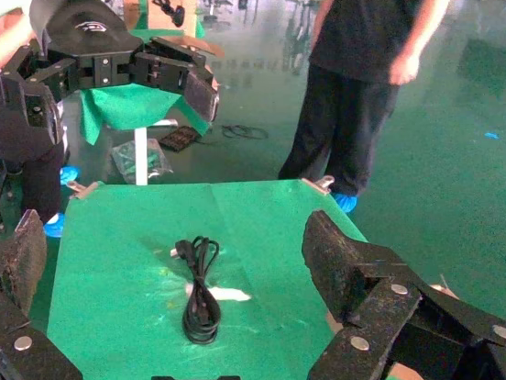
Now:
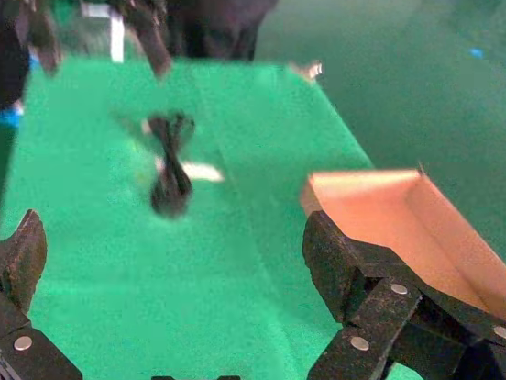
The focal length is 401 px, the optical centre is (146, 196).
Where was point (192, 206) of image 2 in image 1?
[221, 328]
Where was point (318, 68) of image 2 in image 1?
[331, 183]
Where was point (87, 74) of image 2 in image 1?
[117, 200]
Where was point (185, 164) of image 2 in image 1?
[212, 286]
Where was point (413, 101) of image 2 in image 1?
[435, 189]
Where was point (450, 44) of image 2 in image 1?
[462, 131]
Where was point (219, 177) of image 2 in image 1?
[245, 297]
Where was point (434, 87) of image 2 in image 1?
[454, 174]
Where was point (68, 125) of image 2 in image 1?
[102, 251]
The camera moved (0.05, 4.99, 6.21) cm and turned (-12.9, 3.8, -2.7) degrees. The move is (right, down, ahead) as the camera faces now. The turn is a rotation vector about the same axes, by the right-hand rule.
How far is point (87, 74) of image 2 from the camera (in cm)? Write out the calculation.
Match in image 1: (117, 200)
Lens distortion: small
Corrected for the turn = (117, 200) rotated by (12.9, -3.8, 2.7) degrees = (91, 106)
Parallax in y = 106 - 74 = 32 px
Pixels from centre = 106 - 196 = -90 px
Depth = (focal length * move down - pixels from centre * move ahead) / parallax = (401 * 4.99 - (-90) * 6.21) / 32 = (2000.99 - (-558.9)) / 32 = 2559.89 / 32 = 80.0 cm
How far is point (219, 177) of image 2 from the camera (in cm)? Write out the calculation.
Match in image 1: (245, 297)
Lens distortion: small
Corrected for the turn = (245, 297) rotated by (12.9, -3.8, 2.7) degrees = (212, 208)
Parallax in y = 208 - 177 = 31 px
Pixels from centre = 208 - 196 = 12 px
Depth = (focal length * move down - pixels from centre * move ahead) / parallax = (401 * 4.99 - 12 * 6.21) / 31 = (2000.99 - 74.52) / 31 = 1926.47 / 31 = 62.1 cm
